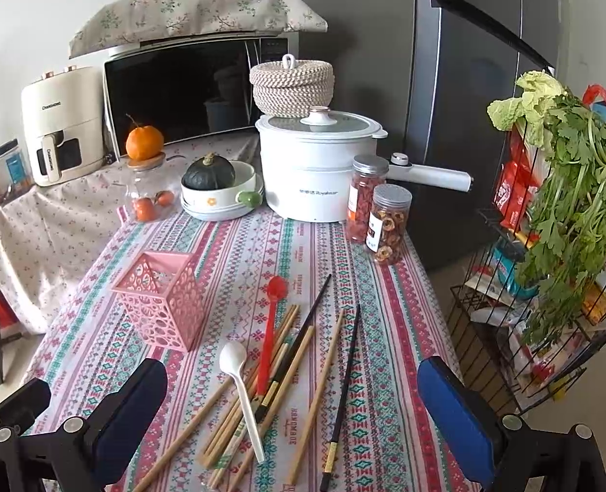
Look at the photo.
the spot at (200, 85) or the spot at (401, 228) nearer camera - The spot at (401, 228).
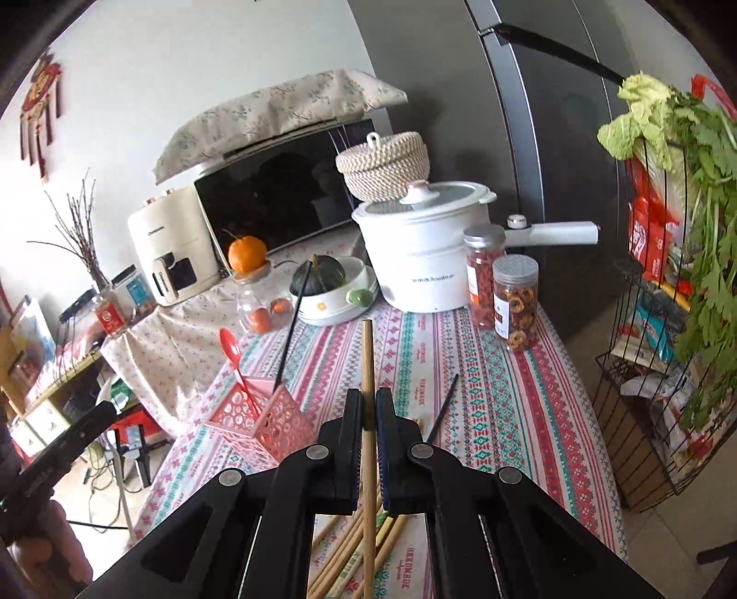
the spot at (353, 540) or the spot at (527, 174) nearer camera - The spot at (353, 540).
